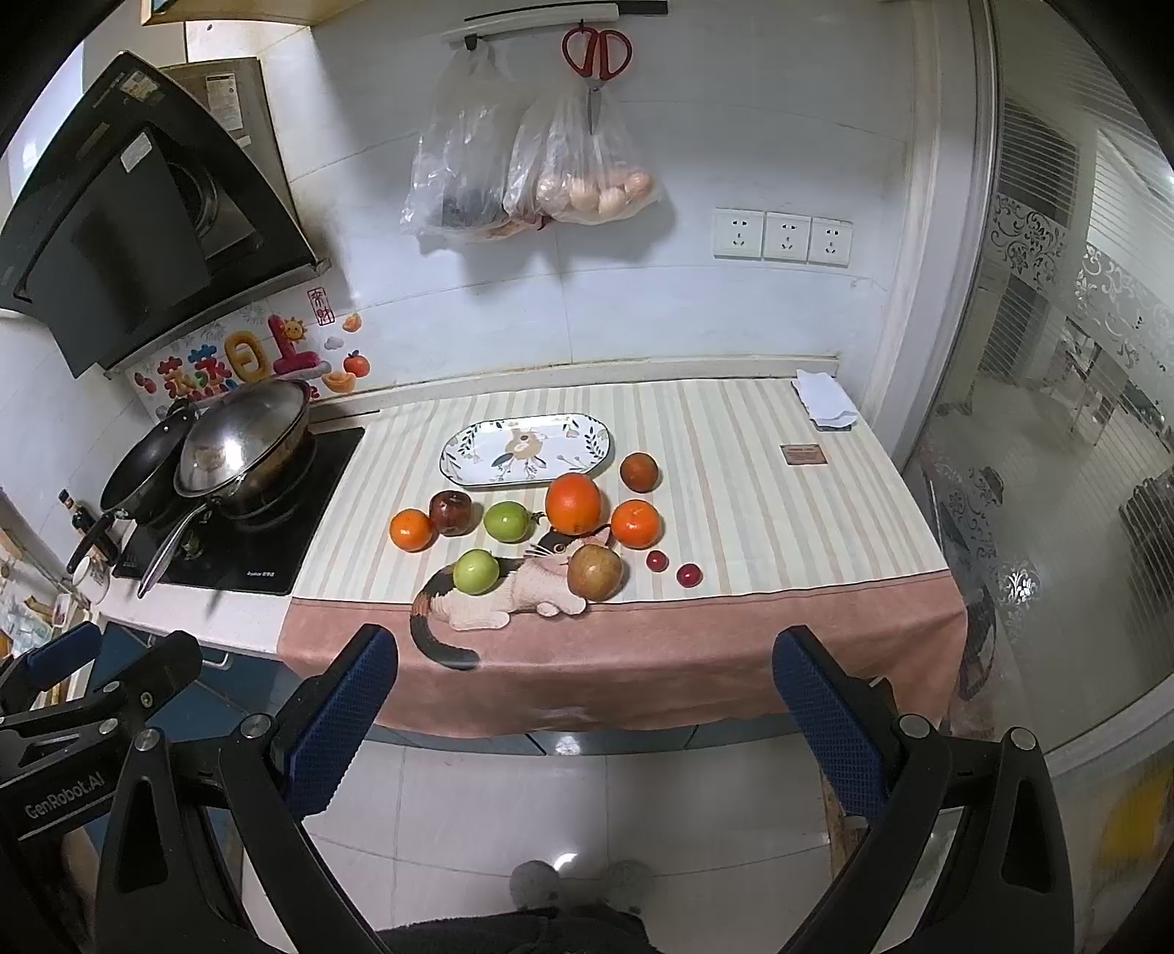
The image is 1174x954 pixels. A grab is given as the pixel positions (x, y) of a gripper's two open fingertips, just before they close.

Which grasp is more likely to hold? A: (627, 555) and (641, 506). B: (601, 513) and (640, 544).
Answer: A

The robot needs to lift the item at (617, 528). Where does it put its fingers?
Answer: [[605, 530], [666, 529]]

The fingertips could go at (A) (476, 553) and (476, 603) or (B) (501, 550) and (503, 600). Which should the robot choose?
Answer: A

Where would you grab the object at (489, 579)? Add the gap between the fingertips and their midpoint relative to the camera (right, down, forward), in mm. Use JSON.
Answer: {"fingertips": [[448, 590], [508, 565]], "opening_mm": 85, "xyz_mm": [-134, 100, 561]}

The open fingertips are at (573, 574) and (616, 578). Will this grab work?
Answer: No

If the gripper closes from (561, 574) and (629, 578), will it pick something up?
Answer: Yes

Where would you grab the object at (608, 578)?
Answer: [[564, 573], [626, 572]]

